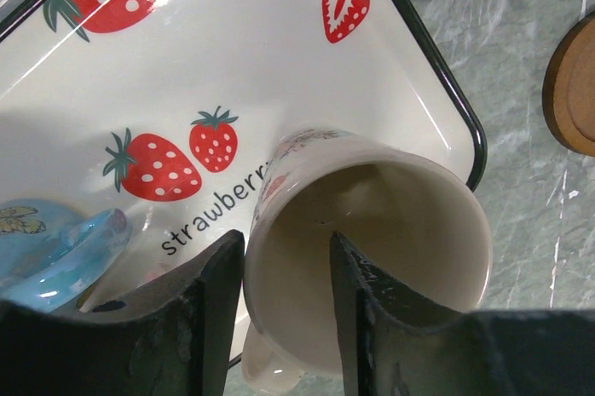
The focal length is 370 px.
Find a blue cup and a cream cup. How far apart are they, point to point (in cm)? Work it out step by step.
Blue cup: pixel (26, 250), depth ≈ 19.0 cm
Cream cup: pixel (383, 235), depth ≈ 20.6 cm
Offset across the image ≈ 18.9 cm
Depth offset = 20.6 - 19.0 = 1.6 cm
Straight-line distance = √(offset across the image² + depth offset²) = √(18.9² + 1.6²) = 19.0 cm
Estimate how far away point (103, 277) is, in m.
0.271
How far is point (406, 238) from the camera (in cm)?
18.9
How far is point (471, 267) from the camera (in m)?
0.146
